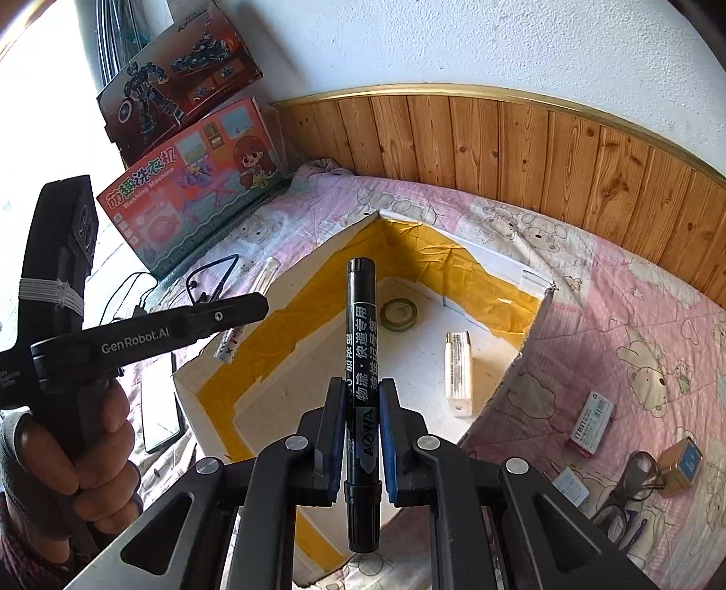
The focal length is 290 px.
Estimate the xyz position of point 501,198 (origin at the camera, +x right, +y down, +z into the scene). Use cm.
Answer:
(25.6, -18.1, 47.1)

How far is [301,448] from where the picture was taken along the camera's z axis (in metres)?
0.071

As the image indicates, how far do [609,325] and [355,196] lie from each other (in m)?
0.523

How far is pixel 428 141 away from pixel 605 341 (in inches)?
17.66

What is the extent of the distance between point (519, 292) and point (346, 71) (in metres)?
0.519

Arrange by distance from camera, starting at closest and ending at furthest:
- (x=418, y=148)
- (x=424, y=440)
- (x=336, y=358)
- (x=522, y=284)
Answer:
1. (x=424, y=440)
2. (x=522, y=284)
3. (x=336, y=358)
4. (x=418, y=148)

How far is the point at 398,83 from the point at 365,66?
78 mm

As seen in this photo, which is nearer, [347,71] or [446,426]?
[446,426]

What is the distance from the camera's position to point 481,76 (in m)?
0.352

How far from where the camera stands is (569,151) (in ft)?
1.116

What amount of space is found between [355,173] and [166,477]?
2.277ft

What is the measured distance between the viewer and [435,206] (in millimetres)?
502

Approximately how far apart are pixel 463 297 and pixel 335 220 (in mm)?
319

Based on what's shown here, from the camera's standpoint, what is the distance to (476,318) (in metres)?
0.313

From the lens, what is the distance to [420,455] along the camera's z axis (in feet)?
0.230

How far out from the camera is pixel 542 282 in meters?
0.214

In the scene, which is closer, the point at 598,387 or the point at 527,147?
the point at 598,387

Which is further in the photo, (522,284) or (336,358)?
(336,358)

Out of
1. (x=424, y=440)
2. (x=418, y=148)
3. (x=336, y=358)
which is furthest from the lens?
(x=418, y=148)

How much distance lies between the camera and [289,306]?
306mm

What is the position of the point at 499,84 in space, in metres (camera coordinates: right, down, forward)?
(0.227, -0.357, 0.349)

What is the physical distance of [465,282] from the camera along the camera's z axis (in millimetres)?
294

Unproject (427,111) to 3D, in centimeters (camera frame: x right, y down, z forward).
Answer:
(11.6, -33.1, 43.7)
